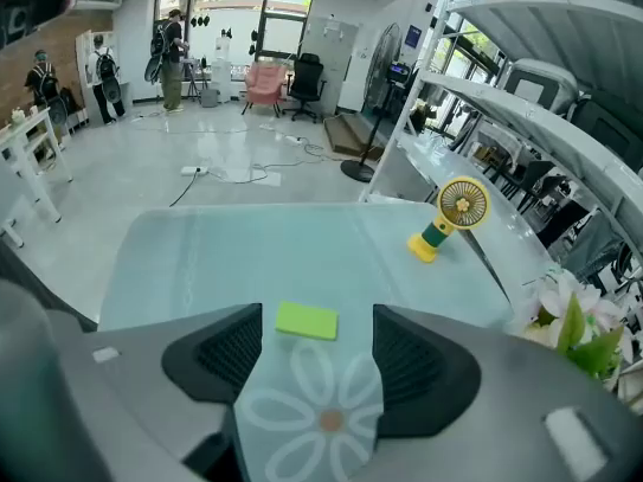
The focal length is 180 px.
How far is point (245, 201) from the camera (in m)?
1.250
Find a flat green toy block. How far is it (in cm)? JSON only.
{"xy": [306, 321], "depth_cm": 16.5}
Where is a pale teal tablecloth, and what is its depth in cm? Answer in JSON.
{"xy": [238, 258], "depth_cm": 21.0}
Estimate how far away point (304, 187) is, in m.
1.526
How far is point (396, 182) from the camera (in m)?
1.937
